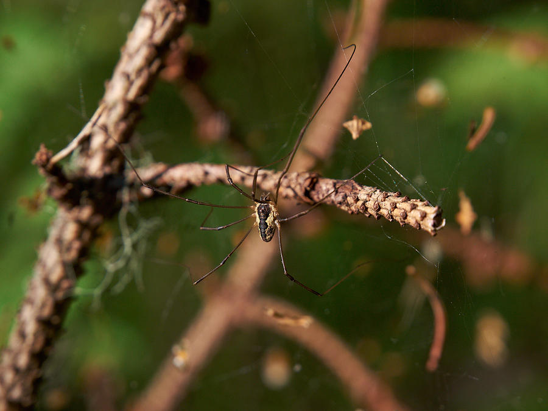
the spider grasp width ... 42 millimeters
